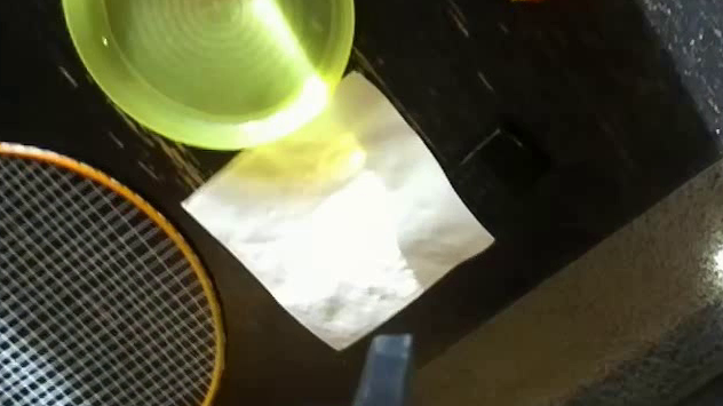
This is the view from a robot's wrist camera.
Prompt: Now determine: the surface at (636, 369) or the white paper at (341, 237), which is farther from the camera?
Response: surface at (636, 369)

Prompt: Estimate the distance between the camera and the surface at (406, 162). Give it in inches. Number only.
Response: 24.1

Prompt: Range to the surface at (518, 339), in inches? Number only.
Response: 43.0

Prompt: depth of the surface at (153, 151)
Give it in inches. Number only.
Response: 25.0

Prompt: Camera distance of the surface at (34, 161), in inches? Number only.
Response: 25.4

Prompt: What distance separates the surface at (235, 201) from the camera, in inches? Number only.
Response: 25.1

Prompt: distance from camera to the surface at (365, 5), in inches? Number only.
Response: 23.1

